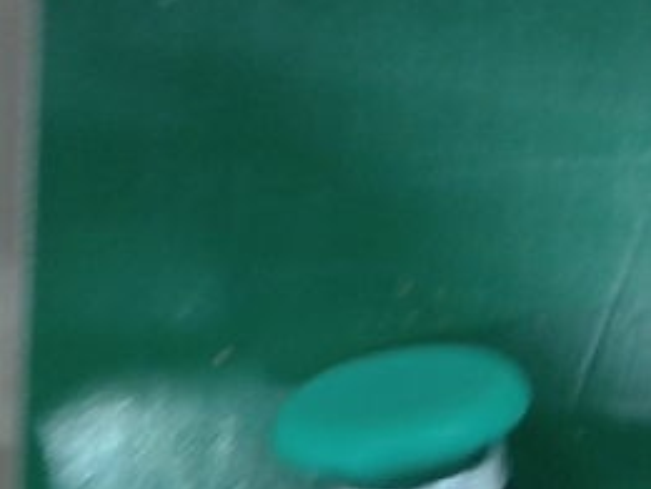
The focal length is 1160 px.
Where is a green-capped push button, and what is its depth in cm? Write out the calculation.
Position in the image: (394, 420)
Endpoints: (276, 438), (530, 395)
Apparent size = √((530 - 276)² + (438 - 395)²) = 258 px
True size ≈ 4.2 cm
Depth = focal length · true size / apparent size = 1160 · 4.2 / 258 = 18.9 cm
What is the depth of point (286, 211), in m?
0.181
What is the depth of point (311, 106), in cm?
17.8
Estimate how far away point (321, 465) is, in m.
0.184
